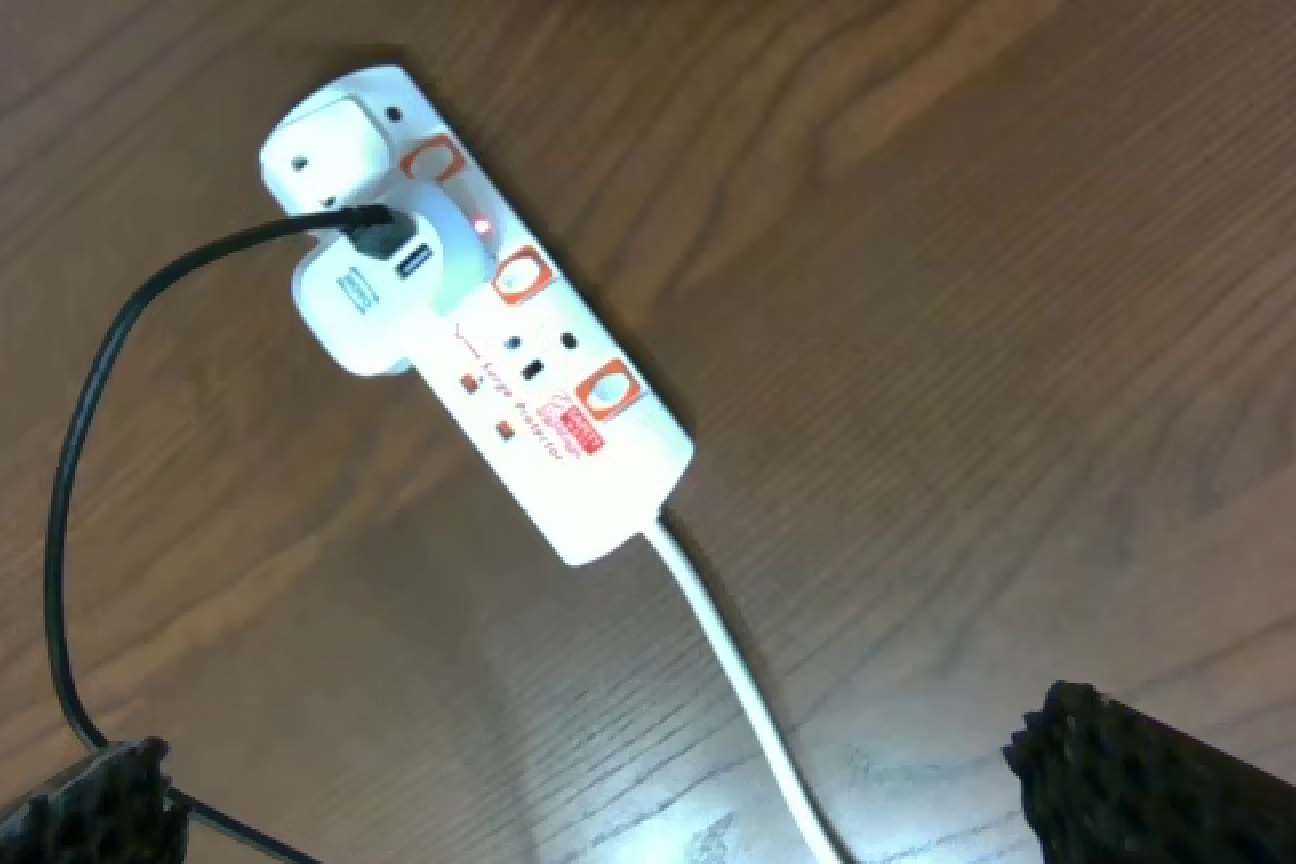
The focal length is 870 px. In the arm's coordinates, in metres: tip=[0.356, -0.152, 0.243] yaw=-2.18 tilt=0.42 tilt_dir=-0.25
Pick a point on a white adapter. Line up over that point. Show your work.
White adapter: pixel (430, 292)
Spot straight below the gripper: (664, 543)
Offset right in the image ≈ -0.077 m
Offset up in the image ≈ 0.090 m
Image right, in the arm's axes = (cos(yaw), sin(yaw)) = (cos(-2.18), sin(-2.18)) = (-0.572, -0.820)
Image up, in the arm's axes = (-sin(yaw), cos(yaw)) = (0.820, -0.572)
Move = offset right × image right + offset up × image up = -0.077 × (-0.572, -0.820) + 0.090 × (0.820, -0.572) = (0.118, 0.012) m
Target = tip + move = (0.356, -0.152) + (0.118, 0.012) = (0.474, -0.140) m
Distance to move = √(0.118² + 0.012²) = 0.119 m
Lined up before the move (within 0.02 m)? 0.119 ≥ 0.02, so no
